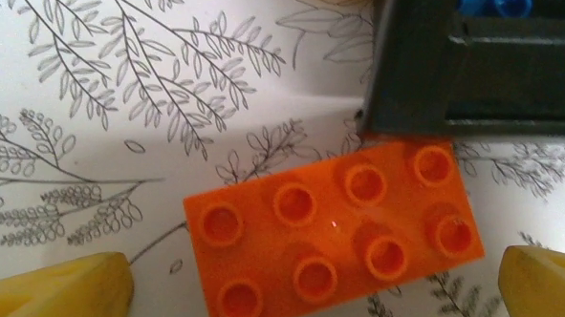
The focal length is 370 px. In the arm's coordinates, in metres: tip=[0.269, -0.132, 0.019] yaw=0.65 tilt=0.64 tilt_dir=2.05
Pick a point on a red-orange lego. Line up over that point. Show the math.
Red-orange lego: pixel (307, 239)
Going straight down, the gripper lands at: (314, 265)
Offset right in the picture ≈ -0.003 m
Offset up in the picture ≈ 0.008 m
Picture right, in the arm's axes = (cos(yaw), sin(yaw)) = (cos(0.65), sin(0.65)) = (0.796, 0.605)
Picture up, in the arm's axes = (-sin(yaw), cos(yaw)) = (-0.605, 0.796)
Move = offset right * picture right + offset up * picture up = -0.003 * (0.796, 0.605) + 0.008 * (-0.605, 0.796) = (-0.007, 0.005) m
New position = tip + move = (0.269, -0.132) + (-0.007, 0.005) = (0.262, -0.127) m
Distance to move = sqrt((-0.007)^2 + 0.005^2) = 0.009 m
Lined up to begin with (within 0.02 m)? 0.009 < 0.02, so yes
